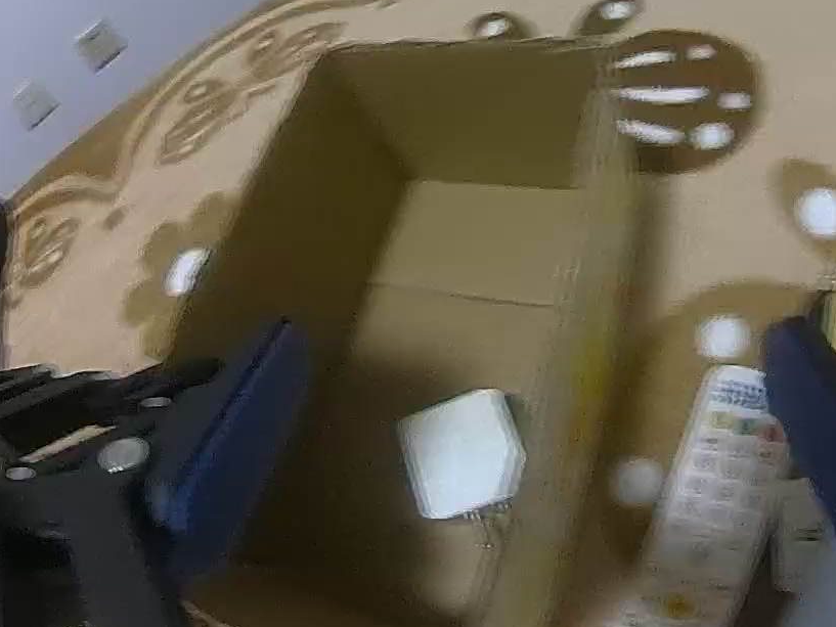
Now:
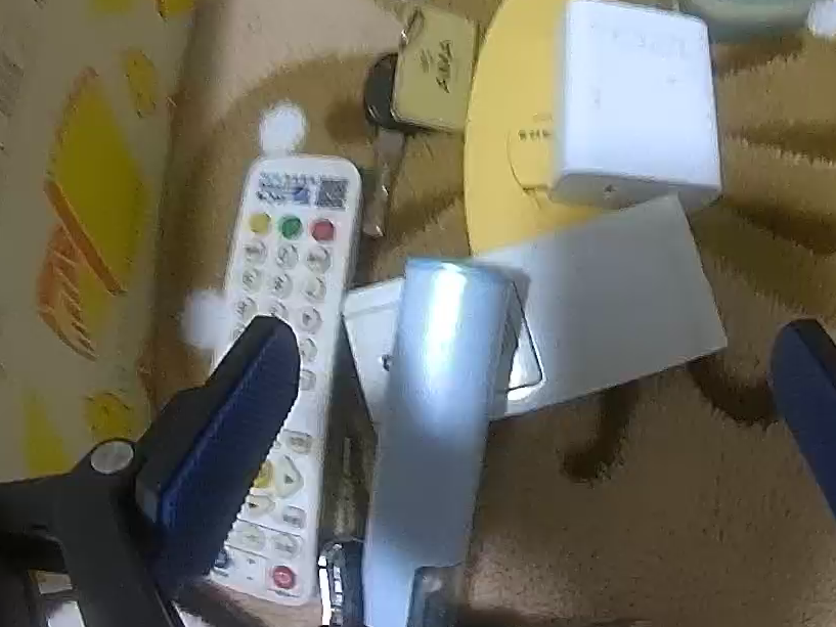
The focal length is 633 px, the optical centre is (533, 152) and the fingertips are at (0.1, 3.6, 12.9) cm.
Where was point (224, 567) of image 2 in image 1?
out of view
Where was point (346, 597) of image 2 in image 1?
out of view
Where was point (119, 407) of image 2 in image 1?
[564, 553]
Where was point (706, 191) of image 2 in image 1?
out of view
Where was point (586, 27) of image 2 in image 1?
out of view
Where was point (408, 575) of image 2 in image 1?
out of view
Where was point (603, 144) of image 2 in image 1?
out of view
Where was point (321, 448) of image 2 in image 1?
[741, 595]
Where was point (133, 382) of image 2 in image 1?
[571, 528]
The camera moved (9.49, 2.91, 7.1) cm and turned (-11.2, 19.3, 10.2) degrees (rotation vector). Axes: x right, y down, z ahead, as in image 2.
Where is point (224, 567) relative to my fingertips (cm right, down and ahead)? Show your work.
Match in image 1: out of view, so can't triangulate
Depth ≈ 14.9 cm
Right of the camera ≈ -9.7 cm
Down from the camera ≈ 13.0 cm
Offset = (right, down, depth) − fingertips = (-9.7, 13.0, 14.9) − (0.1, 3.6, 12.9) = (-9.8, 9.4, 2.0) cm
Would the fingertips close on that exact spot? no
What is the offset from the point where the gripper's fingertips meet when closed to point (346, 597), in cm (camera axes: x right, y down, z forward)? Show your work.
Match in image 1: out of view, so can't triangulate
Depth ≈ 14.4 cm
Right of the camera ≈ -5.4 cm
Down from the camera ≈ 12.9 cm
Offset = (right, down, depth) − fingertips = (-5.4, 12.9, 14.4) − (0.1, 3.6, 12.9) = (-5.5, 9.3, 1.5) cm
Would the fingertips close on that exact spot? no
